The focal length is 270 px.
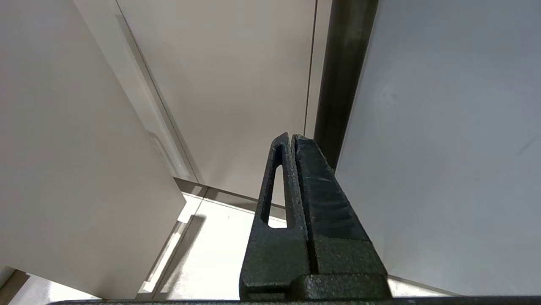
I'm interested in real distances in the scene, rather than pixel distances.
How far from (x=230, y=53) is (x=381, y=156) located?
279 millimetres

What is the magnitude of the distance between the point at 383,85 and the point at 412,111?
5.2 centimetres

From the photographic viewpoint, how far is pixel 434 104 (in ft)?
0.999

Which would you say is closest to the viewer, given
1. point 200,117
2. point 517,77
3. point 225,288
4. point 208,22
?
point 517,77

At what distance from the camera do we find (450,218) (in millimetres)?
455

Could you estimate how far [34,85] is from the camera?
0.356m

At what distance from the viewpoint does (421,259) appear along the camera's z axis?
60.1cm

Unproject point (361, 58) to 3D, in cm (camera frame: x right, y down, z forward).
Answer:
(10.5, -10.8, 31.1)

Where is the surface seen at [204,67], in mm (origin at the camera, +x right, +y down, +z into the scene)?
(-114, -148, 474)

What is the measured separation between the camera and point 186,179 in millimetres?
867

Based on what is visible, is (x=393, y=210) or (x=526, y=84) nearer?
(x=526, y=84)

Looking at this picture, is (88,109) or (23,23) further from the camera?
(88,109)

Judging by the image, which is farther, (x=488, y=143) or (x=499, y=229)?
(x=499, y=229)

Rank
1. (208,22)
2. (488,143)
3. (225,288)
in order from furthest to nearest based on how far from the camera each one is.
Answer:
(225,288), (208,22), (488,143)

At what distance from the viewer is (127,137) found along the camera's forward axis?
541mm

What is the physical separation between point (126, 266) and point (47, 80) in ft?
1.451

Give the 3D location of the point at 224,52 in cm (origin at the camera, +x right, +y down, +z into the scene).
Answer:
(-7.3, -16.1, 43.5)

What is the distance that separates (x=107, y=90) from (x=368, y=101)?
1.404 feet

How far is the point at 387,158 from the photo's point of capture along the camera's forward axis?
0.391 metres

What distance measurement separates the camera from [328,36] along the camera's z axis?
37.2 cm

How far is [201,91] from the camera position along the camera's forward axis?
0.522 meters

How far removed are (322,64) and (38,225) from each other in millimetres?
484

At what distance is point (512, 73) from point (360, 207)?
31.7cm
